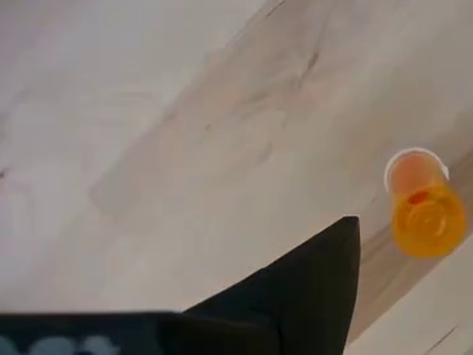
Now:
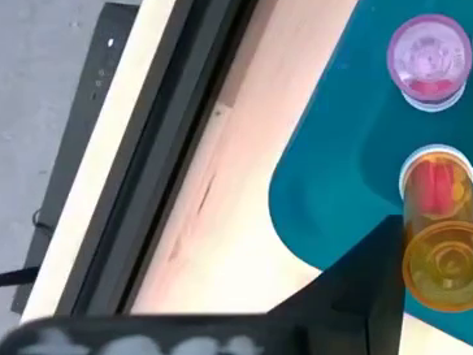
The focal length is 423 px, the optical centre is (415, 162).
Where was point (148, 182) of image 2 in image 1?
out of view
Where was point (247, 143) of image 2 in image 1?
out of view
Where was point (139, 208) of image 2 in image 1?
out of view
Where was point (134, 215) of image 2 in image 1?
out of view
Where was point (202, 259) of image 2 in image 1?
out of view
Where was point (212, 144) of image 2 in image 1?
out of view
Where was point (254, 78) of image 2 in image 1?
out of view
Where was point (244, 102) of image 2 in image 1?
out of view
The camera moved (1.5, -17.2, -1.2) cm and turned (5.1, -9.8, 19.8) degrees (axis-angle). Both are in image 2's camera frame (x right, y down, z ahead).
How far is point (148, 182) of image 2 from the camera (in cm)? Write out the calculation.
Same point in image 1: out of view, so can't triangulate
Depth by eye ~ 17.7 cm
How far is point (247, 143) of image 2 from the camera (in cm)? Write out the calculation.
Same point in image 1: out of view, so can't triangulate
Depth by eye ~ 18.4 cm
